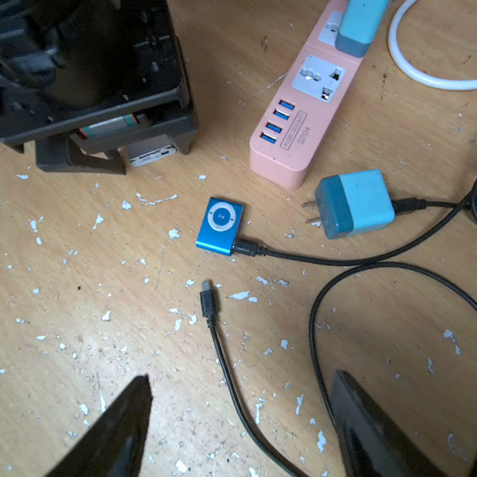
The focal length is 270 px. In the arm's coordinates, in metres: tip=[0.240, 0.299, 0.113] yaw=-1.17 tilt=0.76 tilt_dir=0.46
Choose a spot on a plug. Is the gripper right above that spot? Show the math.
Plug: pixel (355, 206)
Going straight down, the gripper lands at: (244, 355)
Error right in the picture ~ 0.081 m
Error up in the picture ~ 0.096 m
Picture right, in the arm's axes = (cos(yaw), sin(yaw)) = (cos(-1.17), sin(-1.17)) = (0.390, -0.921)
Picture up, in the arm's axes = (-sin(yaw), cos(yaw)) = (0.921, 0.390)
Move = error right * picture right + error up * picture up = 0.081 * (0.390, -0.921) + 0.096 * (0.921, 0.390) = (0.120, -0.037) m
Target = tip + move = (0.240, 0.299) + (0.120, -0.037) = (0.360, 0.262) m
Length of the move = sqrt(0.120**2 + (-0.037)**2) = 0.126 m
Lined up (within 0.02 m)? 0.126 >= 0.02, so no
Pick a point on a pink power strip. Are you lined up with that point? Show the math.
Pink power strip: pixel (289, 133)
Going straight down, the gripper lands at: (244, 355)
Error right in the picture ~ 0.037 m
Error up in the picture ~ 0.151 m
Picture right, in the arm's axes = (cos(yaw), sin(yaw)) = (cos(-1.17), sin(-1.17)) = (0.390, -0.921)
Picture up, in the arm's axes = (-sin(yaw), cos(yaw)) = (0.921, 0.390)
Move = error right * picture right + error up * picture up = 0.037 * (0.390, -0.921) + 0.151 * (0.921, 0.390) = (0.154, 0.025) m
Target = tip + move = (0.240, 0.299) + (0.154, 0.025) = (0.394, 0.324) m
Length of the move = sqrt(0.154**2 + 0.025**2) = 0.156 m
Lined up (within 0.02 m)? 0.156 >= 0.02, so no
